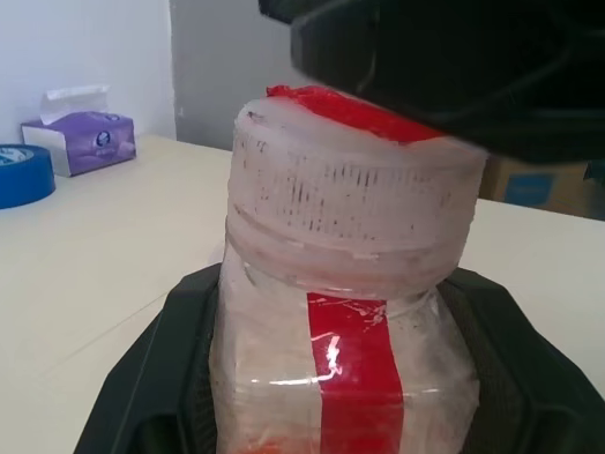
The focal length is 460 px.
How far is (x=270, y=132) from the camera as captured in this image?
0.061m

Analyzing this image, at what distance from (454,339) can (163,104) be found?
82.7 centimetres

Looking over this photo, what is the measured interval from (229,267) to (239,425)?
0.079ft

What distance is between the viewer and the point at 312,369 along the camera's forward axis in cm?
6.3

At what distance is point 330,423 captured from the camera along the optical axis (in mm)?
63

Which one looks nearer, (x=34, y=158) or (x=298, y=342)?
(x=298, y=342)

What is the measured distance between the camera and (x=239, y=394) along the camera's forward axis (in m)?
0.062

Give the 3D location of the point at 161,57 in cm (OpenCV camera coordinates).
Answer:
(-24.5, -29.4, 78.5)

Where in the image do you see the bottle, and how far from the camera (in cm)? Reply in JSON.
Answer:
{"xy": [345, 339], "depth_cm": 6.6}

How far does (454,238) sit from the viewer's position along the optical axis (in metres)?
0.067

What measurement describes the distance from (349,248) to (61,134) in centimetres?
59.9

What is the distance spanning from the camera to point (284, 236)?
64 millimetres

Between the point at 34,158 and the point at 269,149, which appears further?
the point at 34,158

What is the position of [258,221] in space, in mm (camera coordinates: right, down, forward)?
(-6, -1, 65)

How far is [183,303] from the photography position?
0.074 m

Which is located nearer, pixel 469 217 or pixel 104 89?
pixel 469 217

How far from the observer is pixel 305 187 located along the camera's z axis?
0.198 feet

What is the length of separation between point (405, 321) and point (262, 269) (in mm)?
23
